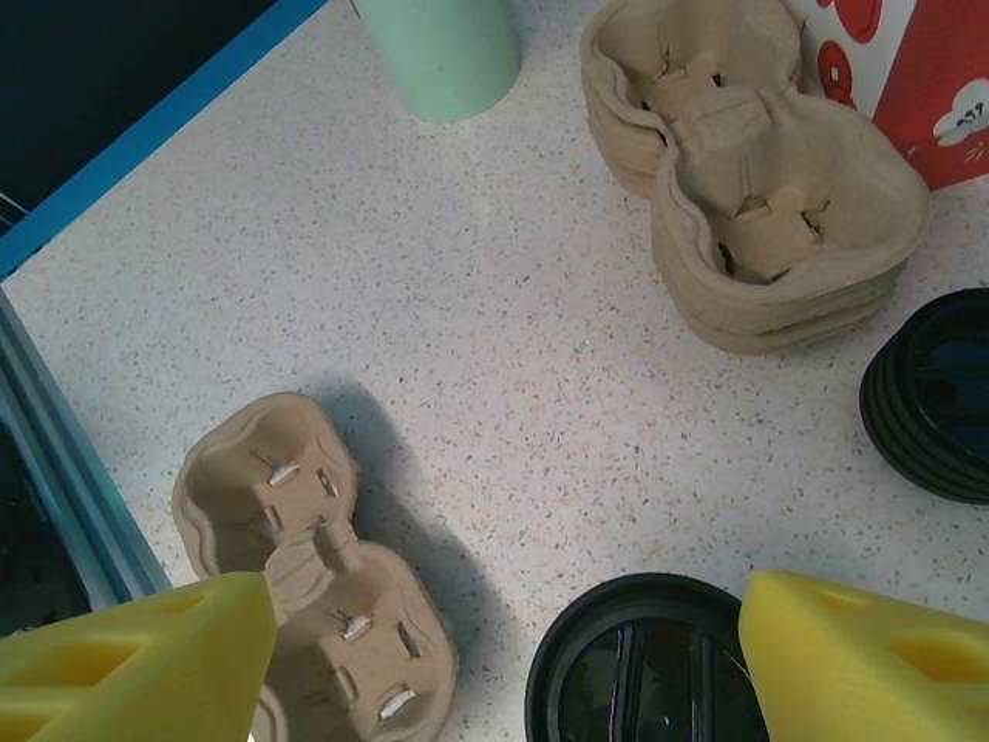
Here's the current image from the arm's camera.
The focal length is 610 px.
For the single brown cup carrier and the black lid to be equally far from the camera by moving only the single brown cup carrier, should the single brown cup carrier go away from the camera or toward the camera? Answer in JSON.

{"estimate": "toward the camera"}

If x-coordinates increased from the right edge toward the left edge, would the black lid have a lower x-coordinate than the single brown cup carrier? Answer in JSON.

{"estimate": "yes"}

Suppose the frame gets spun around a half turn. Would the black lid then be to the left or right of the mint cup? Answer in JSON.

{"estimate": "left"}

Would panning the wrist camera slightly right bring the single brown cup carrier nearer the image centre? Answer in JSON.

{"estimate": "no"}

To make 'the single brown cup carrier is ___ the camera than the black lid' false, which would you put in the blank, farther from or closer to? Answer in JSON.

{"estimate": "closer to"}

